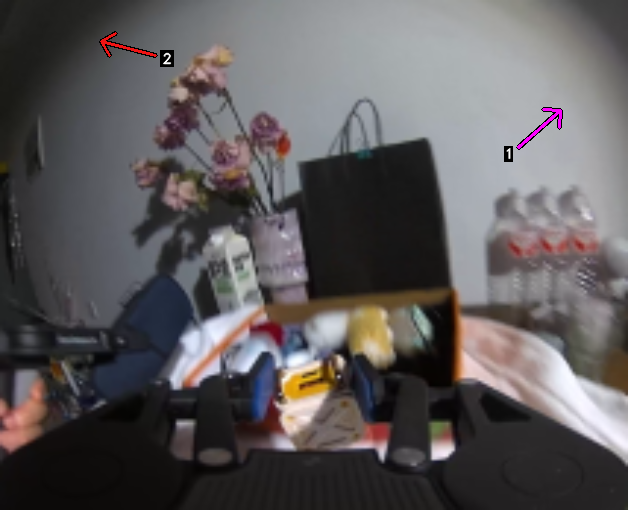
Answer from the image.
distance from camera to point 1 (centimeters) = 43
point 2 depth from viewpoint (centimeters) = 90
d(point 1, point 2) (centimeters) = 149
